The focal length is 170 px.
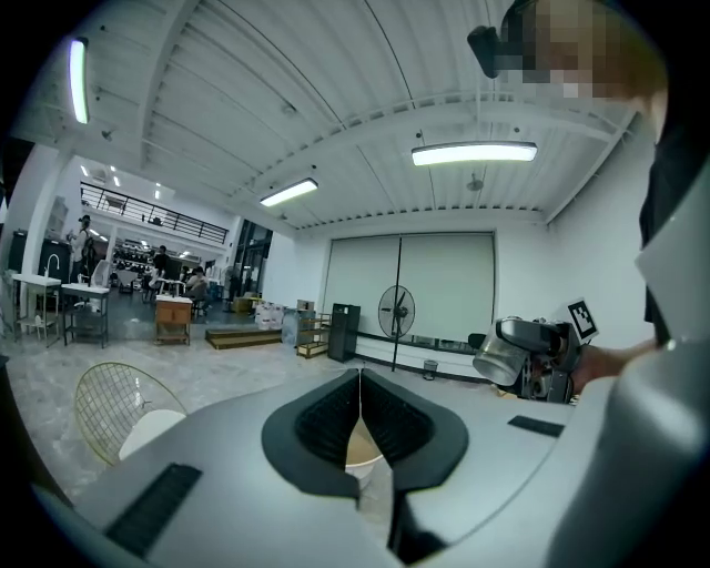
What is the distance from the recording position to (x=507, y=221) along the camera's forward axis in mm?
2224

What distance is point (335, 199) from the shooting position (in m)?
2.860

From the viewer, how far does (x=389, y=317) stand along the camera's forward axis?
2.639 meters

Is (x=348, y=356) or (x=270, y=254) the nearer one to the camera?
(x=348, y=356)

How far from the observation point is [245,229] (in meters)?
5.936

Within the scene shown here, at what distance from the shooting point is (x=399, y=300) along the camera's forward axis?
7.983 feet

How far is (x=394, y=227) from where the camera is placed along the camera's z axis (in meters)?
3.189

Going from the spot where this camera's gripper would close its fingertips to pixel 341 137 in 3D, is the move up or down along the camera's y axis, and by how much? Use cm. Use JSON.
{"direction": "up", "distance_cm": 167.3}

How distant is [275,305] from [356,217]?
2.890 meters

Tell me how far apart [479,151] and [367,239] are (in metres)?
2.804

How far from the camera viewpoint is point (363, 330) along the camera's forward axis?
348.4cm

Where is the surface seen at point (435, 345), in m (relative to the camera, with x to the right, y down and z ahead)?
(1.408, 1.100, 2.860)

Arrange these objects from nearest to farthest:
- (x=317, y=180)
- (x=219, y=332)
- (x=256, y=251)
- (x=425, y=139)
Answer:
(x=425, y=139), (x=317, y=180), (x=219, y=332), (x=256, y=251)

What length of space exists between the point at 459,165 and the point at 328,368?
11.410ft

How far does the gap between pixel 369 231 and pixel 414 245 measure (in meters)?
0.971

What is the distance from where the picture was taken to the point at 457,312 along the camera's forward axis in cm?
270.3

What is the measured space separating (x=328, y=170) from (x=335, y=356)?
309.5 cm

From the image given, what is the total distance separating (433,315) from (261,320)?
3.758 m

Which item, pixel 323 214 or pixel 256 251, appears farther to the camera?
pixel 256 251

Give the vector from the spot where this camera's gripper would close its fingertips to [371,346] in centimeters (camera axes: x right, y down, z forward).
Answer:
(22.2, 113.1, 306.1)

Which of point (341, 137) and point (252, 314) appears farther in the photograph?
point (252, 314)

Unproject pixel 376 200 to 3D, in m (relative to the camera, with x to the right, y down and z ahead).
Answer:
(0.307, -1.530, 2.775)

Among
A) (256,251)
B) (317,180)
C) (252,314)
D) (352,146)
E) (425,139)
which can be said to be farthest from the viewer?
(256,251)

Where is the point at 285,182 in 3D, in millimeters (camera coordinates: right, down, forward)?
(-1217, -1721, 2387)

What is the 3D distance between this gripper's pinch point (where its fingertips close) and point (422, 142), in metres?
2.229

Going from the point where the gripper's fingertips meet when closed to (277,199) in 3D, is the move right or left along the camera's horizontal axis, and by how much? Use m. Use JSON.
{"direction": "left", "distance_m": 1.292}

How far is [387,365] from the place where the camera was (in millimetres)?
2953
